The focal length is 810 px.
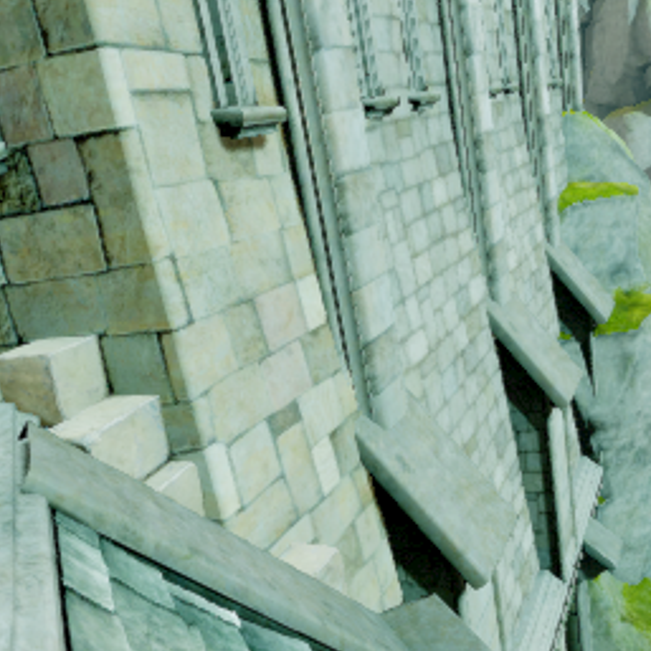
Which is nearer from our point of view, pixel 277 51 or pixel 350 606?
pixel 350 606

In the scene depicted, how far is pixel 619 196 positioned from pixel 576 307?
7.18ft

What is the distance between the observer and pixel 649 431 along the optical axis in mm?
11777

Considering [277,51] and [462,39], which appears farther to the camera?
[462,39]

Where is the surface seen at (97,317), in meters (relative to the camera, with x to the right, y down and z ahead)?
(-1.11, -0.01, 4.21)

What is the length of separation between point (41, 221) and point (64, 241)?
156 millimetres

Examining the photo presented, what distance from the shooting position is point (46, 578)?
2.38 m

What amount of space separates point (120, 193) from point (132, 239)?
0.21 m

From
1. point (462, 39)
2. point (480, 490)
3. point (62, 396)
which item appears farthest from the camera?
point (462, 39)

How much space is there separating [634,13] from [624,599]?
47.4 meters

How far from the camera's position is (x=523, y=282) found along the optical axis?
9.92m

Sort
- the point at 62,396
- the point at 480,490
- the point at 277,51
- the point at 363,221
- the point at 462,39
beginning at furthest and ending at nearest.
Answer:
the point at 462,39, the point at 480,490, the point at 363,221, the point at 277,51, the point at 62,396

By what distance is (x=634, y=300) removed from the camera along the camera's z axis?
39.3ft

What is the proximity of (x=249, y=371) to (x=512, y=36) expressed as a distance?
7.76 metres

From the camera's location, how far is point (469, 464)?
6.13 m

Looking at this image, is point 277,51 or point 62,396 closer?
point 62,396

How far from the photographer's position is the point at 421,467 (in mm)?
5679

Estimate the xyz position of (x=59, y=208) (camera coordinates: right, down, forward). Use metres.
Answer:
(-1.26, -0.53, 4.17)

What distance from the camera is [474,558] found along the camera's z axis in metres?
5.39

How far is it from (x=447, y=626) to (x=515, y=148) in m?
7.51

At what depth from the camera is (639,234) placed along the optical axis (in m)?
13.6

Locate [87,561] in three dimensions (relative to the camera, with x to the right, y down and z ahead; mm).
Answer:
(-801, 818, 2797)

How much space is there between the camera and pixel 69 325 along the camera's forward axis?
4299 mm
